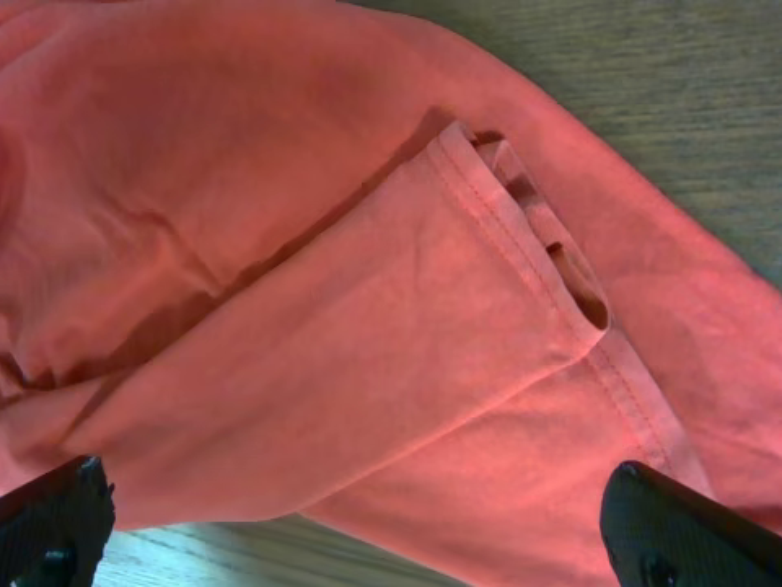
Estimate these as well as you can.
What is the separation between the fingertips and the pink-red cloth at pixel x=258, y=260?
6.1 inches
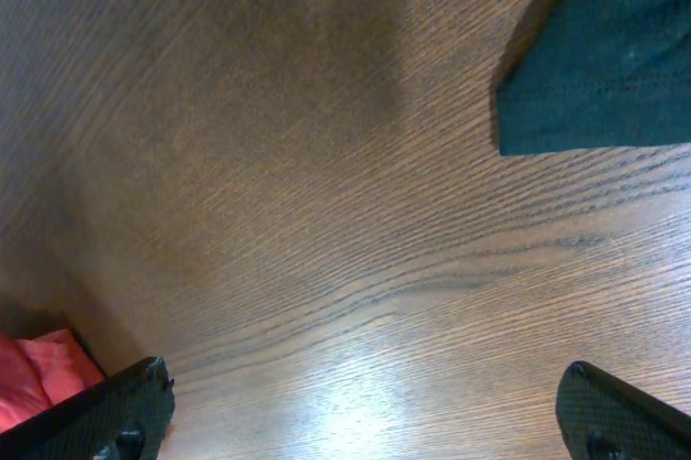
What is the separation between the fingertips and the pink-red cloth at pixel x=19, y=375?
13.2 inches
